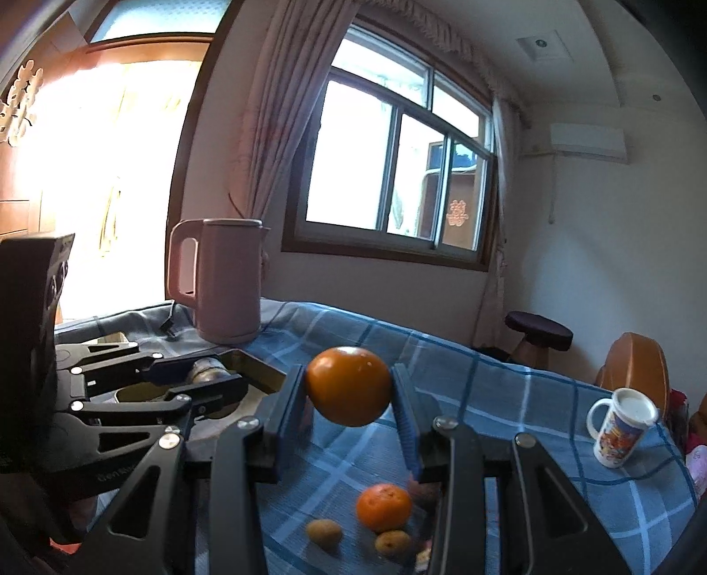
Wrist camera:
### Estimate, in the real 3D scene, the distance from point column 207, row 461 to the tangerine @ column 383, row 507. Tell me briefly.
Close to 0.17 meters.

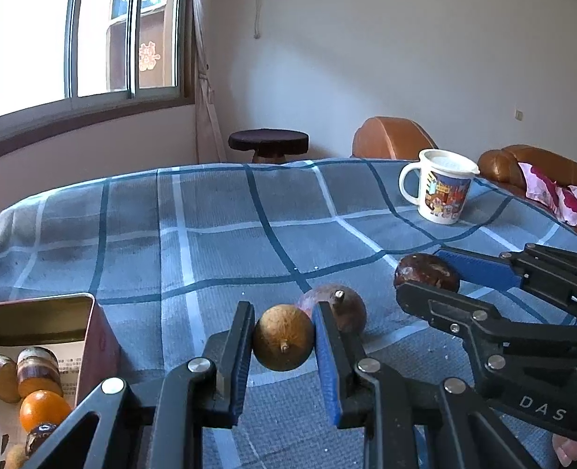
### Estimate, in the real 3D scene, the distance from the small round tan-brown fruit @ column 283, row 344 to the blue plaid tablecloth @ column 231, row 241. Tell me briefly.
Close to 0.23 meters.

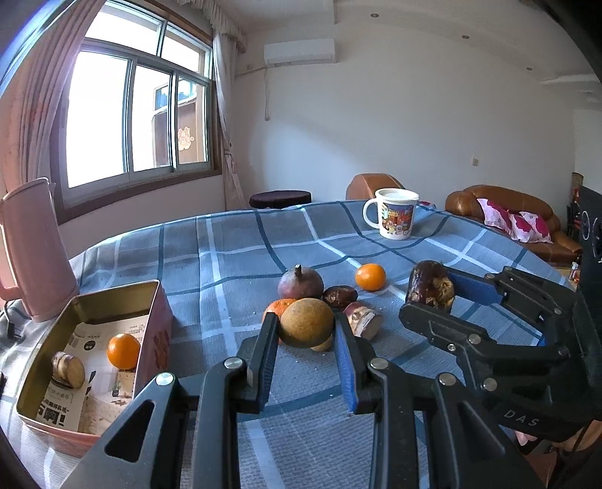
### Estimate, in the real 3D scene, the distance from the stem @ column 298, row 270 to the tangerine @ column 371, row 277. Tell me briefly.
Close to 0.10 meters.

